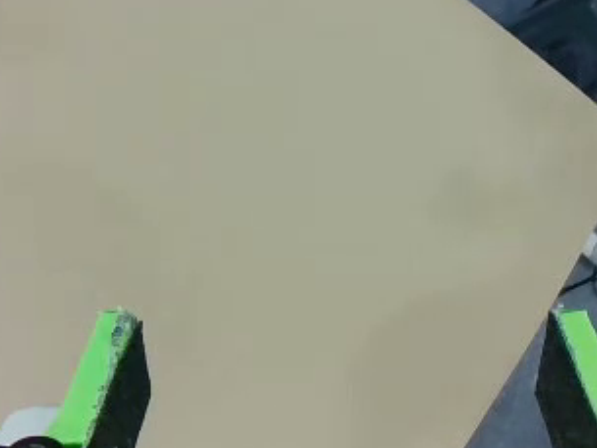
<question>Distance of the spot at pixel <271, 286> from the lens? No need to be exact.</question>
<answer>63 cm</answer>
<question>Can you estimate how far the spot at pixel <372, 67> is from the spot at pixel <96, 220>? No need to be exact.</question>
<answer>29 cm</answer>
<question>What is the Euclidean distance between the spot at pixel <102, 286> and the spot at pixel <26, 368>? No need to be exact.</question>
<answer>10 cm</answer>
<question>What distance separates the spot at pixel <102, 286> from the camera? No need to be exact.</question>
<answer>61 cm</answer>
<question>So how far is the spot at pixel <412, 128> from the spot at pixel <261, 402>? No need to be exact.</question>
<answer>29 cm</answer>
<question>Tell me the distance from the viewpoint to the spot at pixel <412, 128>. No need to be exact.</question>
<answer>66 cm</answer>
